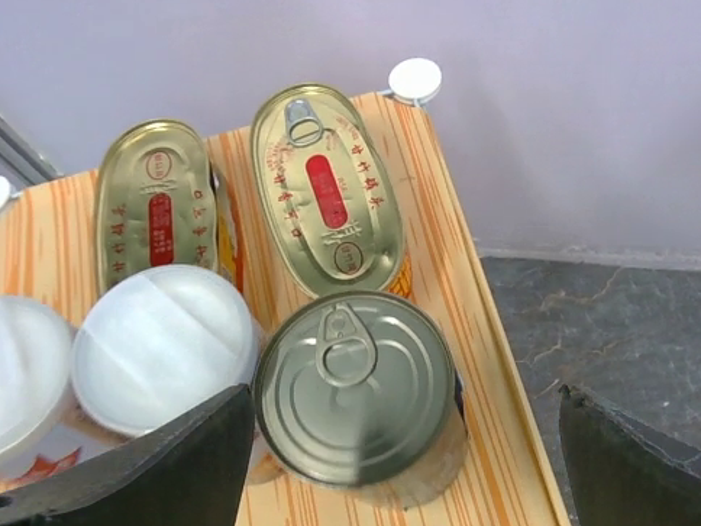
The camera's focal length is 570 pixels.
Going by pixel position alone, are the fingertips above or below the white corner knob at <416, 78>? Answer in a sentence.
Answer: In the 2D image, the fingertips are below the white corner knob at <416, 78>.
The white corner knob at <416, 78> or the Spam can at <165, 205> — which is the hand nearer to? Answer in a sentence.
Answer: Out of the white corner knob at <416, 78> and the Spam can at <165, 205>, the TCP is closer to the Spam can.
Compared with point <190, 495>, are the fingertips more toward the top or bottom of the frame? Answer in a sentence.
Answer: The fingertips are nearer the top of the frame than point <190, 495>.
